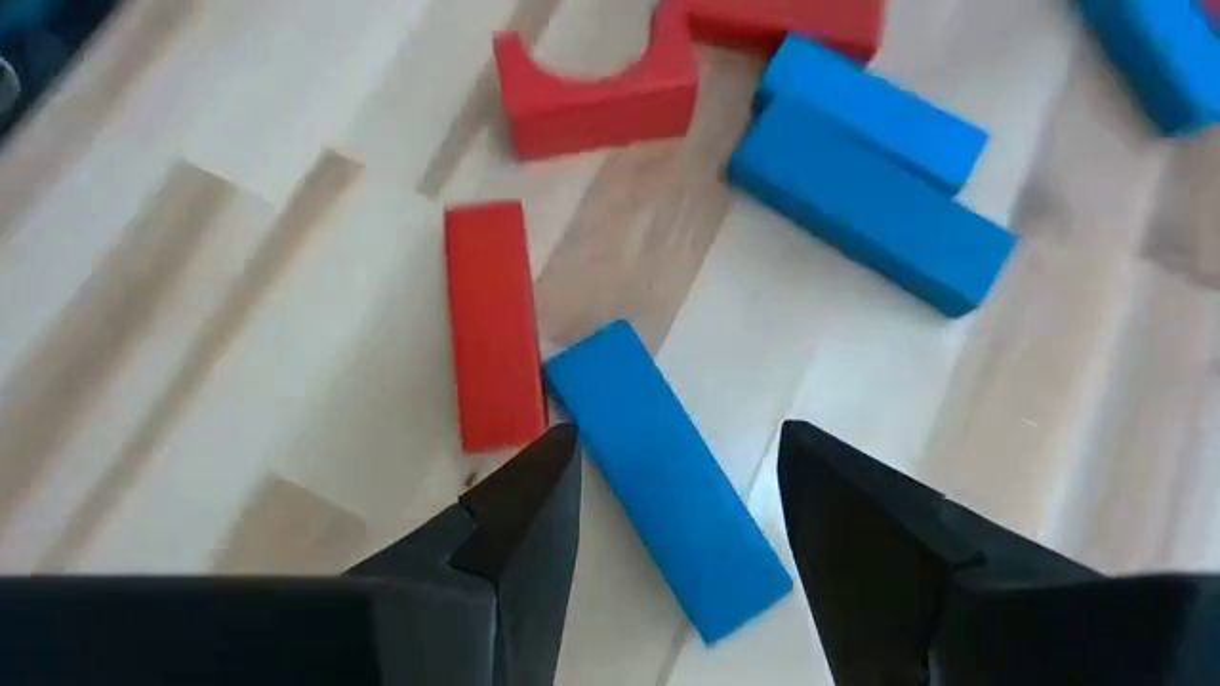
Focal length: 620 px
(1) Let's figure out how wide the red bar at pixel (498, 364) is. In millimetres, please. Number only.
Solution: 24
(2) Give your best guess for how wide the thin blue block at pixel (811, 170) is. In millimetres, please. Number only.
Solution: 32
(3) Actual length of the thin blue block at pixel (811, 170), please. In millimetres, please. Number only.
Solution: 89
